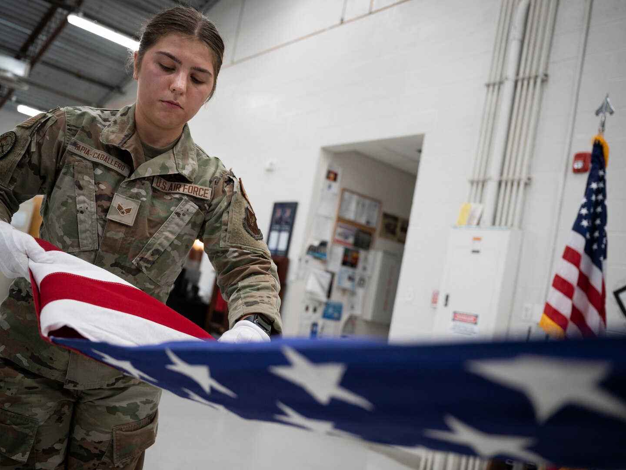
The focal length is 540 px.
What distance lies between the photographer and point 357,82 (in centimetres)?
590

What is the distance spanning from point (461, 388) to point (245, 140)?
23.4 ft

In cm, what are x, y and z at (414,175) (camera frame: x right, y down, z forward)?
(136, -80, 722)

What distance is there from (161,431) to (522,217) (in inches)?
120

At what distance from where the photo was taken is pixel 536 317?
12.8 feet

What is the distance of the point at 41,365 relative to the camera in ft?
3.90

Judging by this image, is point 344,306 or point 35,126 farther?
point 344,306

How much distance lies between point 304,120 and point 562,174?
10.9 ft

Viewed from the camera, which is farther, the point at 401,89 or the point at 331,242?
the point at 331,242

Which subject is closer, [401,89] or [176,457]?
[176,457]

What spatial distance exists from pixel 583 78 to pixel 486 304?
1.80 metres

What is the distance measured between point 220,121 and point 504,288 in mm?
5331

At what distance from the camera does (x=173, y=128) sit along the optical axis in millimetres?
1345

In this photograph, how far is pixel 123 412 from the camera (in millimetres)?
1262

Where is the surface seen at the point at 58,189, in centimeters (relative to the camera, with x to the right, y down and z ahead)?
(-60, -11, 125)

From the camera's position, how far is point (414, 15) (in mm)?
5471

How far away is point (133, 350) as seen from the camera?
32.1 inches

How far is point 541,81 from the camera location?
4206mm

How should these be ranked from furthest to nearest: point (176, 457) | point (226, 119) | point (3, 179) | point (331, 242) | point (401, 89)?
point (226, 119) → point (331, 242) → point (401, 89) → point (176, 457) → point (3, 179)

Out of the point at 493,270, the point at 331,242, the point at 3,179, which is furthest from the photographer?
the point at 331,242

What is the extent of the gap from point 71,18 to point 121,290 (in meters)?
8.57

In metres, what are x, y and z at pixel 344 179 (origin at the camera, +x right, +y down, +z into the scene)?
(0.38, -0.66, 6.45)

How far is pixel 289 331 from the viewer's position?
604 centimetres
